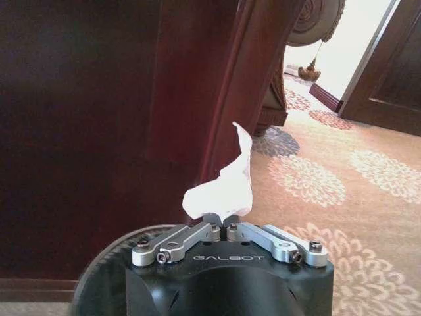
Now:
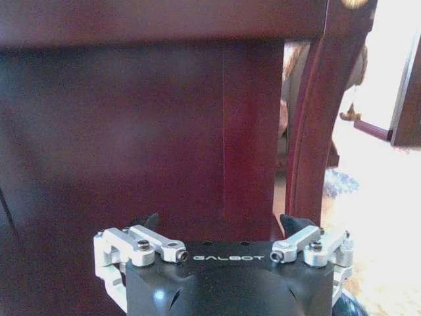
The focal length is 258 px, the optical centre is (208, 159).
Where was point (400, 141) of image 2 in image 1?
[347, 115]
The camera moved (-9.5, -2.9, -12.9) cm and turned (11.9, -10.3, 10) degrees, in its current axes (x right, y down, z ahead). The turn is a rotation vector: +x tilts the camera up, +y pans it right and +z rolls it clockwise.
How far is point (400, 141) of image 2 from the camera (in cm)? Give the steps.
In image 1: (347, 115)
Lens distortion: small
Corrected for the turn = (347, 115) rotated by (-11.9, 10.3, -10) degrees = (403, 137)
Disparity in y = 137 - 141 = -4 px, too small to triangulate
Estimated depth ≈ 188.0 cm
